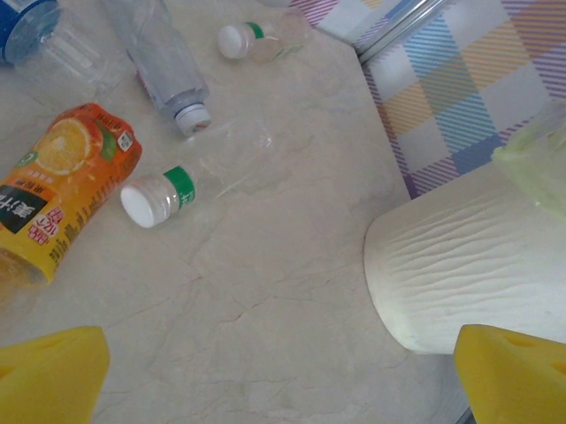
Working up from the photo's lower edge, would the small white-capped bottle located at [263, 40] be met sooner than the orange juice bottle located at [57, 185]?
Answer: no
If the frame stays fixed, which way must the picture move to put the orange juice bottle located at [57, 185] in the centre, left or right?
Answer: right
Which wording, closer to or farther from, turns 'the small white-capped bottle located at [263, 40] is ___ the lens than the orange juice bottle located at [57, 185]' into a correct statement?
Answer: farther from
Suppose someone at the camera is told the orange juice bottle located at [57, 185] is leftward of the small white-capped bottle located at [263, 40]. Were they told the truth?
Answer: yes
